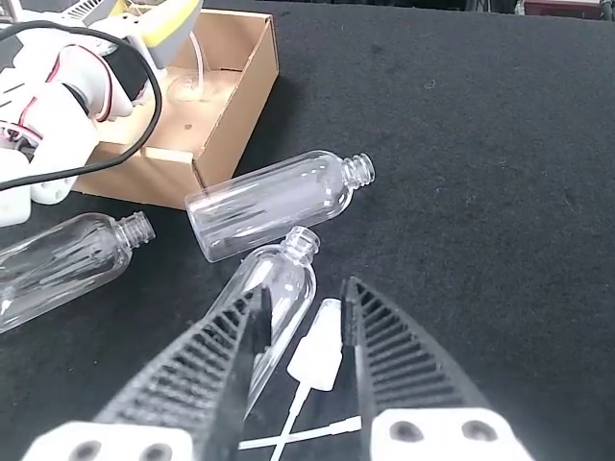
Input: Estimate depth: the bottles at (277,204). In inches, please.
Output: around 9.5 inches
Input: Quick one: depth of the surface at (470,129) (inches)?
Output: around 11.7 inches
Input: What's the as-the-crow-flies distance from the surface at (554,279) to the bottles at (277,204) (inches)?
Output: around 6.2 inches
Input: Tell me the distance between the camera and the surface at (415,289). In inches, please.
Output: around 9.3 inches
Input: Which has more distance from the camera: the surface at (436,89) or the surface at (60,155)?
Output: the surface at (436,89)
